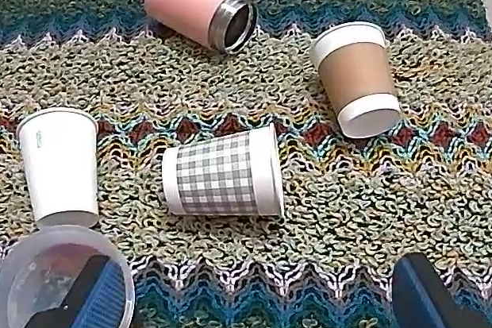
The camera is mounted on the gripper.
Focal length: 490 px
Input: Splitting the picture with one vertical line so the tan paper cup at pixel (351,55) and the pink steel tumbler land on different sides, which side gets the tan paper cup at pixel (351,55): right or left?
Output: right
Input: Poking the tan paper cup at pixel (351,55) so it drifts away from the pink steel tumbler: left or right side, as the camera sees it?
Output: left
